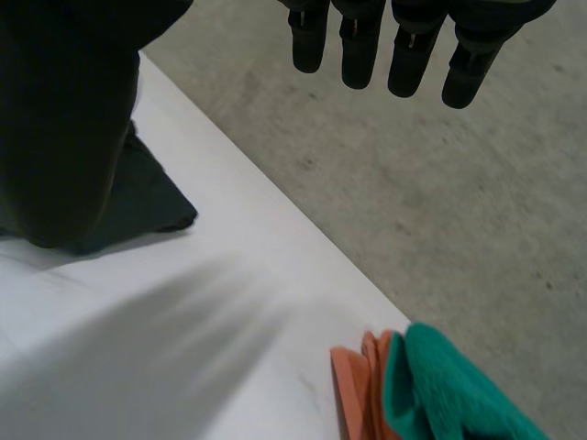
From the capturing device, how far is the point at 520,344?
607mm

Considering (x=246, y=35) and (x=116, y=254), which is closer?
(x=116, y=254)

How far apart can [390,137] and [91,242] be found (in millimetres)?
513

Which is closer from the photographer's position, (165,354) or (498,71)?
(165,354)

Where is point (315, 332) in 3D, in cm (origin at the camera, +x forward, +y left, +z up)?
(37.3, -2.5, -11.9)

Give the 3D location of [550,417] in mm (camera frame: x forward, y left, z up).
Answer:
(609, -443, -341)

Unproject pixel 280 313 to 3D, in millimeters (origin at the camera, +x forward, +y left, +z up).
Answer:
(351, 10, -94)

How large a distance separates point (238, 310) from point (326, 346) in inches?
4.43

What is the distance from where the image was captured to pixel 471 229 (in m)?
0.60

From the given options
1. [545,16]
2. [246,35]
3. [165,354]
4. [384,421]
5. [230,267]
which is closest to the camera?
[165,354]

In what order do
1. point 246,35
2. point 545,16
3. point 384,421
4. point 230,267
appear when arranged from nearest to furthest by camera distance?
point 384,421
point 230,267
point 545,16
point 246,35

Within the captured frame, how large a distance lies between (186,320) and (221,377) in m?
0.05

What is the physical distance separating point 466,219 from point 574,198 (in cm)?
15.7

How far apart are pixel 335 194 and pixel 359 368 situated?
37.1 centimetres

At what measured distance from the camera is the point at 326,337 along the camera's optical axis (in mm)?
379

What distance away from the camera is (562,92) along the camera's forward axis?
54.2cm

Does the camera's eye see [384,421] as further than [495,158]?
No

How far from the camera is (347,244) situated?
2.203ft

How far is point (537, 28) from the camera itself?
540mm

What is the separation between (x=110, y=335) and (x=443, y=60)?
0.61 meters

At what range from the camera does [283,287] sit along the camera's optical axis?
0.40 meters

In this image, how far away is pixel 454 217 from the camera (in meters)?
0.61

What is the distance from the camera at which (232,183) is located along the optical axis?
53.1 cm
